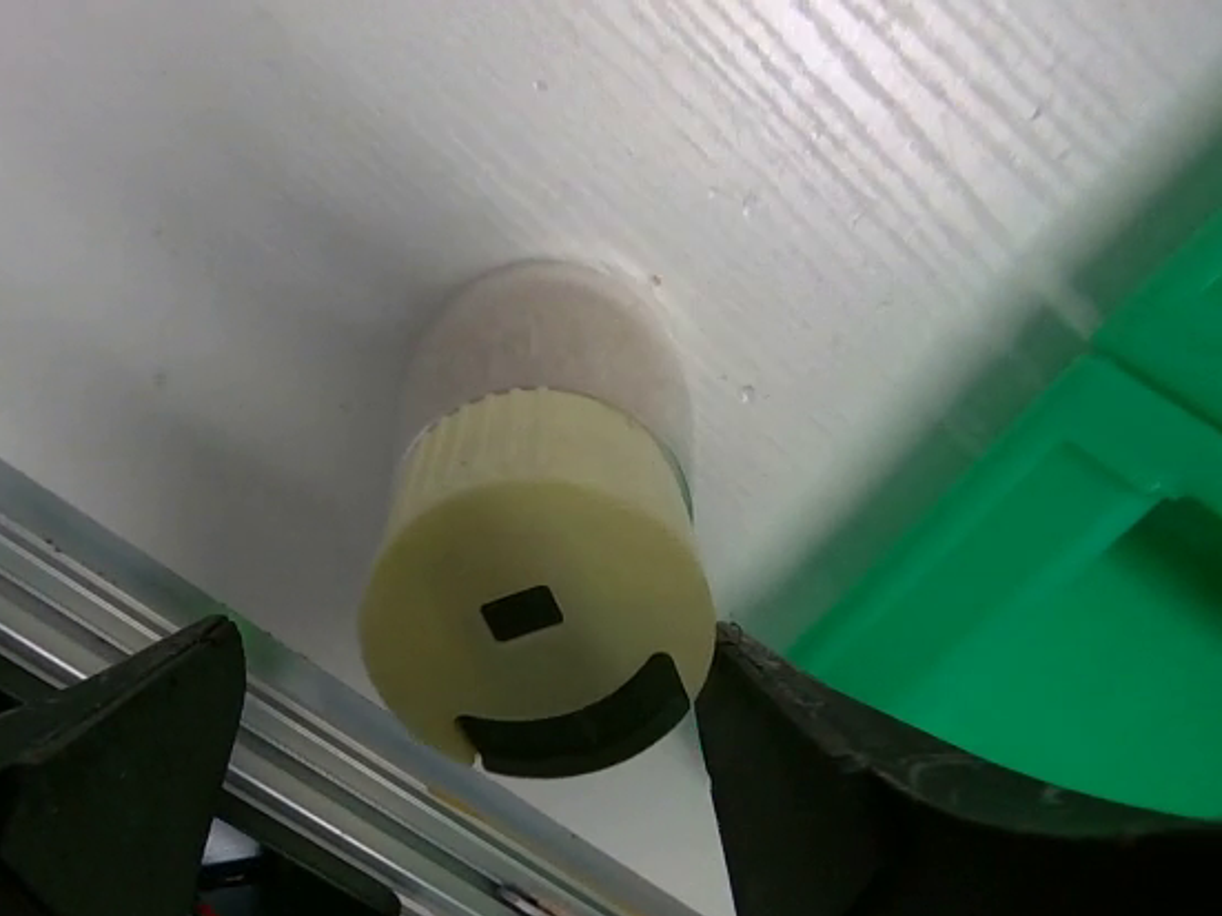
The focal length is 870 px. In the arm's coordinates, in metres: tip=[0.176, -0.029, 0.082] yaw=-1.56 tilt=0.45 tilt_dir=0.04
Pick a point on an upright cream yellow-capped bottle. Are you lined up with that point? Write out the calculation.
Upright cream yellow-capped bottle: at (535, 599)
Going straight down, the gripper lands at: (464, 638)
Error right in the picture ≈ 0.011 m
Error up in the picture ≈ 0.024 m
Picture right, in the arm's axes = (cos(yaw), sin(yaw)) = (cos(-1.56), sin(-1.56)) = (0.011, -1.000)
Picture up, in the arm's axes = (-sin(yaw), cos(yaw)) = (1.000, 0.011)
Move = error right · picture right + error up · picture up = 0.011 · (0.011, -1.000) + 0.024 · (1.000, 0.011) = (0.024, -0.011) m
Target = tip + move = (0.176, -0.029) + (0.024, -0.011) = (0.200, -0.040) m
Length of the move = √(0.024² + (-0.011)²) = 0.026 m
Lined up (within 0.02 m)? 0.026 ≥ 0.02, so no
